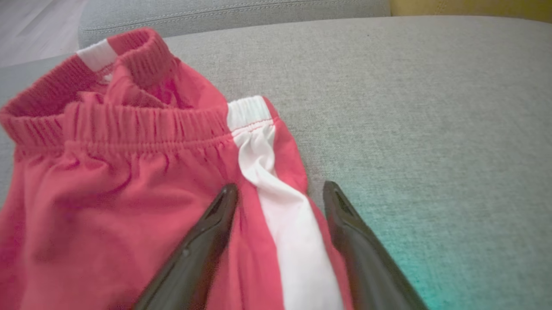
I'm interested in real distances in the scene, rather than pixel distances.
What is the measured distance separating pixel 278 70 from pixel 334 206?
118 millimetres

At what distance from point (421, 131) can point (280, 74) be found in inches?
4.07

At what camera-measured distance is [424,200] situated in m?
0.106

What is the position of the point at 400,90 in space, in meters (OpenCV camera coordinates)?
(0.086, -0.057, 0.146)

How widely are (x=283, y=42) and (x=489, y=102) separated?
0.161m

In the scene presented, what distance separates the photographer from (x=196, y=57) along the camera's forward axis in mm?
181

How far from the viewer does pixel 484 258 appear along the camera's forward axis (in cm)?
9.3

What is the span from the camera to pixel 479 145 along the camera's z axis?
12.1 cm

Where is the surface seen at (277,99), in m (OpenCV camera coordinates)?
(0.001, -0.050, 0.146)

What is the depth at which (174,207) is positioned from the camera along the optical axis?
108 mm

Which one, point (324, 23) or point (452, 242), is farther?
point (324, 23)

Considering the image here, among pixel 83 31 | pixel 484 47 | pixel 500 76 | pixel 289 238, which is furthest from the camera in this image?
pixel 83 31

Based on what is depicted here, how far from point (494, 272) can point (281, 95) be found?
148mm

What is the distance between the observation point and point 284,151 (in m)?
0.122

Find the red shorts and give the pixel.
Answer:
(108, 181)

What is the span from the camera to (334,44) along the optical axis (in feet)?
0.594

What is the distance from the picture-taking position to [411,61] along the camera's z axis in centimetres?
16.4

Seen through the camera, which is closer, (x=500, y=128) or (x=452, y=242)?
(x=452, y=242)
